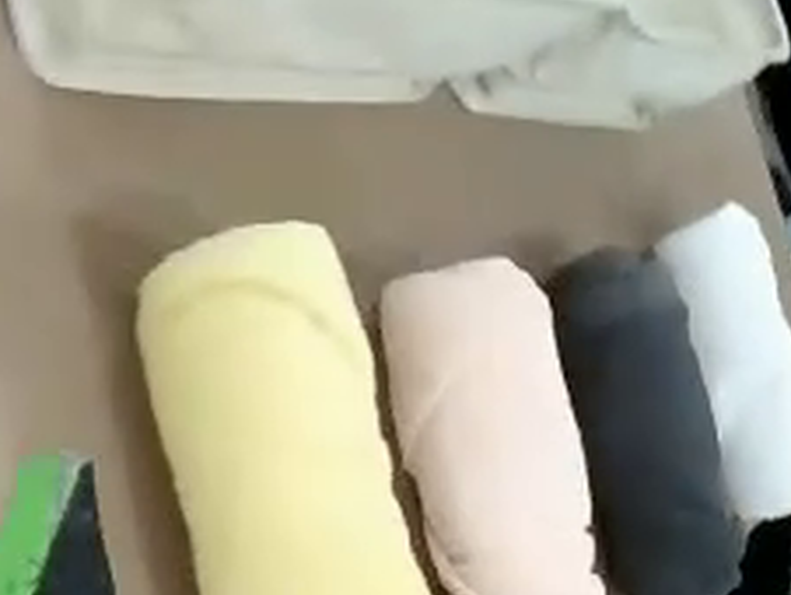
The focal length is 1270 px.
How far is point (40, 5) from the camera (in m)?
0.449
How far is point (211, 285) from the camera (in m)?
0.416
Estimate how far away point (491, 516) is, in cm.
52.4
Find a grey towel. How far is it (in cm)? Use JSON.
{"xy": [666, 526], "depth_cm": 65.9}
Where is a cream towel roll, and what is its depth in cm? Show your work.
Pixel: (481, 400)
Edges: (426, 522), (587, 485)
Size in pixels = √((587 − 426)² + (522 − 485)²) = 165 px
Real size ≈ 7.4 cm
Depth = focal length × real size / size in pixels = 1270 × 7.4 / 165 = 57.0 cm
